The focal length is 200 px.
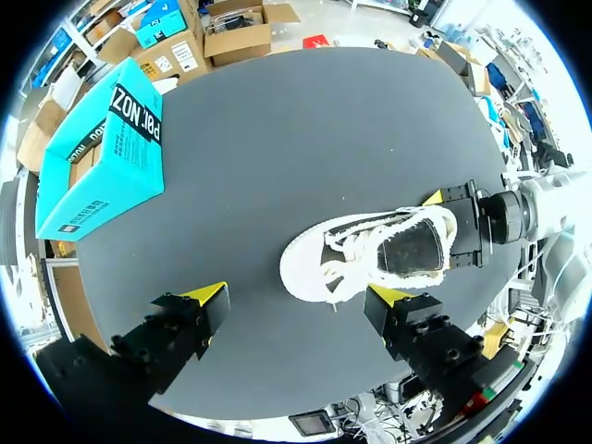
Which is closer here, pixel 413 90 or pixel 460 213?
pixel 460 213

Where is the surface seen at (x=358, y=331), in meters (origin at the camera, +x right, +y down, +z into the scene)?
(0.092, 0.174, 0.250)

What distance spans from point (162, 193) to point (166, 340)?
0.932ft

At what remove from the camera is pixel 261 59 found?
0.298m

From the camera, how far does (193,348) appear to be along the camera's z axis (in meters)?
0.062

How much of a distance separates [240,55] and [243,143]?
1381 mm

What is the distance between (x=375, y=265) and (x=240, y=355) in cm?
24.3

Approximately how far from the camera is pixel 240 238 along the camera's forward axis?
25.8 cm

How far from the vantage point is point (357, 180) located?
0.896ft

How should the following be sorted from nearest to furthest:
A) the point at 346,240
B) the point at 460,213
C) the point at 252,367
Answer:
the point at 346,240
the point at 252,367
the point at 460,213

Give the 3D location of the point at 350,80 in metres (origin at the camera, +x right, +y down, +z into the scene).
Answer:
(0.100, -0.262, 0.298)

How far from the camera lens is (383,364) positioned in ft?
0.800

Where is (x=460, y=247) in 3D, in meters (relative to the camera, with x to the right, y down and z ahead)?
(0.305, 0.057, 0.270)

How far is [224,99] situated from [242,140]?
0.102 meters

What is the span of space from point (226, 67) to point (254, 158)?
23.6cm

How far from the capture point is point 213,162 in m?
0.268

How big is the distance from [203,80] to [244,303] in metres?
0.417

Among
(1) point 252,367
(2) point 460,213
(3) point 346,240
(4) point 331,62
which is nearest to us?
(3) point 346,240

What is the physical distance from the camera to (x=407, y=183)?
27.7 cm

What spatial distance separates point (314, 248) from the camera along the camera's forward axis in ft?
0.705

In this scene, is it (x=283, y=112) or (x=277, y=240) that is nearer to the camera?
(x=277, y=240)

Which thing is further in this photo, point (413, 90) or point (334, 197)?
point (413, 90)

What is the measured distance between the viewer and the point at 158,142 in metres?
0.256
